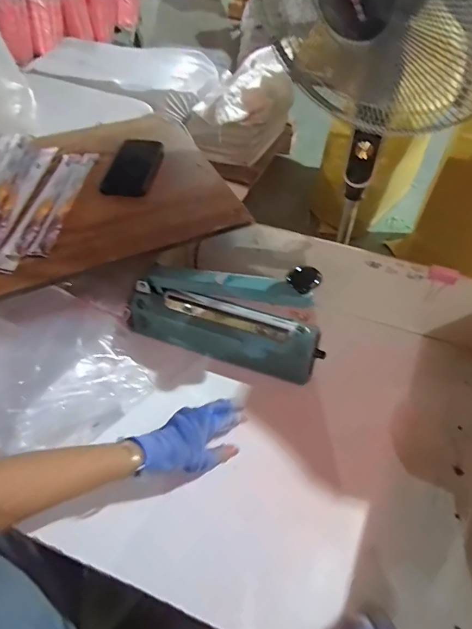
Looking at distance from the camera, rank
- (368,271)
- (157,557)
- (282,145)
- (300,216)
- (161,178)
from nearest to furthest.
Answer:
(157,557) → (368,271) → (161,178) → (300,216) → (282,145)

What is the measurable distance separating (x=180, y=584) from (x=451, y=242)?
1.227m

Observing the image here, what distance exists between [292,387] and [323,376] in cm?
5.4

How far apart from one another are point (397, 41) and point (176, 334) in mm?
541

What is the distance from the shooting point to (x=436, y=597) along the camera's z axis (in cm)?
48.2

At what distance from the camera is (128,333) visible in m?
0.671

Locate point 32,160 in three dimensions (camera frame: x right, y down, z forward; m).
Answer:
(-0.363, -0.276, 0.734)

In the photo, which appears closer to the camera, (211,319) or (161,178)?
(211,319)

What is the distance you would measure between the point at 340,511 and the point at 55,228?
1.911 feet

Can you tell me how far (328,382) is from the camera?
25.98 inches

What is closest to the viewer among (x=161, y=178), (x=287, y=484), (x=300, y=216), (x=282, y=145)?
(x=287, y=484)

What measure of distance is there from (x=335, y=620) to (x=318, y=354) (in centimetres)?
33.1

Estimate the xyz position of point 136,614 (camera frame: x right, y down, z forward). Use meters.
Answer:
(-0.202, 0.609, 0.838)

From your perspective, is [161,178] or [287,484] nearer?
[287,484]

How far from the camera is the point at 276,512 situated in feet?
1.810

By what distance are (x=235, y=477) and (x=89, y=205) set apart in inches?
18.93

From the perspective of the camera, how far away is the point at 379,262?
638 mm

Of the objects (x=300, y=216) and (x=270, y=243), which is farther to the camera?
(x=300, y=216)

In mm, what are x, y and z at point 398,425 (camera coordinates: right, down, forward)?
(246, 168, 619)

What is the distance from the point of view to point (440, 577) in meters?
0.493

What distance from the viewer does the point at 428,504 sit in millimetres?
550

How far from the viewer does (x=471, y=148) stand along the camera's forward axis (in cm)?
111.6

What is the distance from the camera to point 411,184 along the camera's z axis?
1735mm
